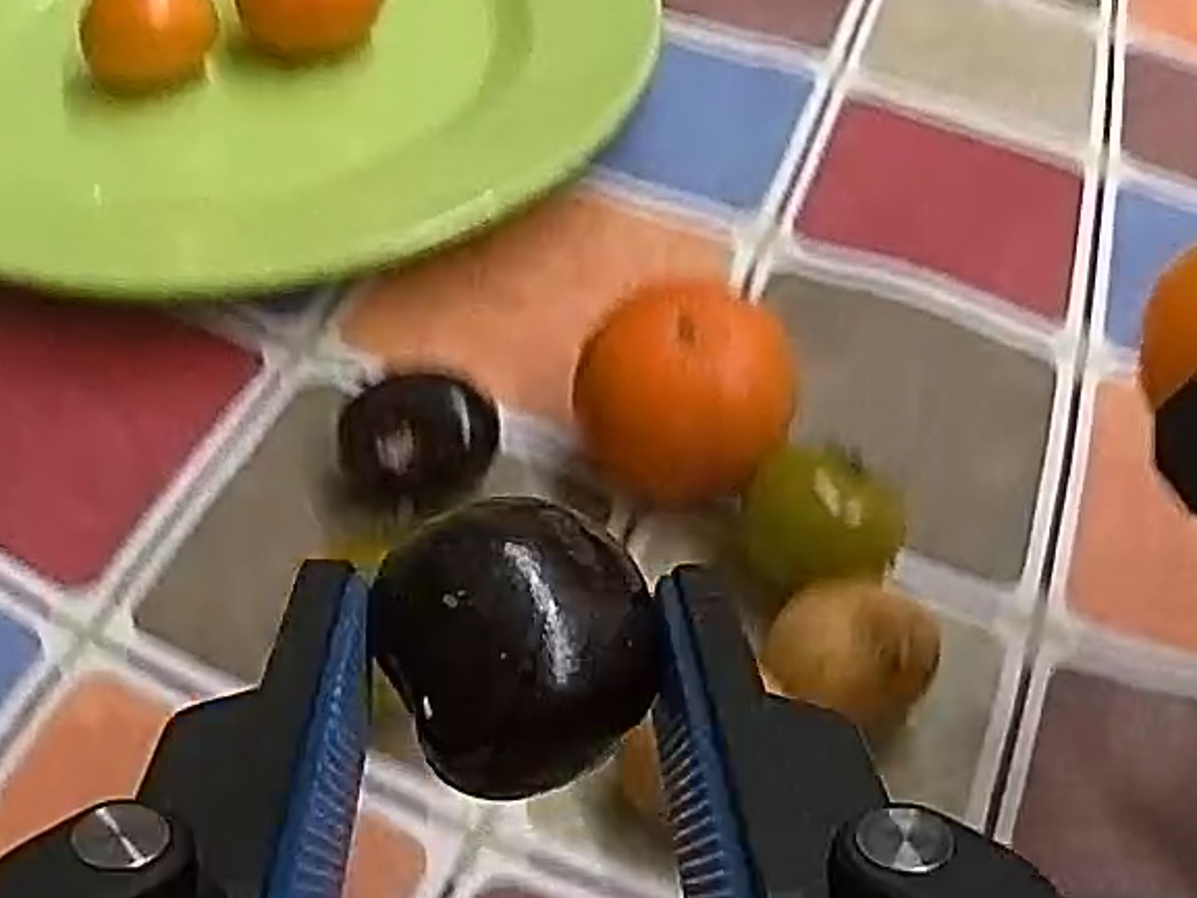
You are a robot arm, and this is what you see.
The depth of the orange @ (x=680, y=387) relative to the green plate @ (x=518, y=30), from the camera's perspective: closer.
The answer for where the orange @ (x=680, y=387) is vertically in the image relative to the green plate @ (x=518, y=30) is down.
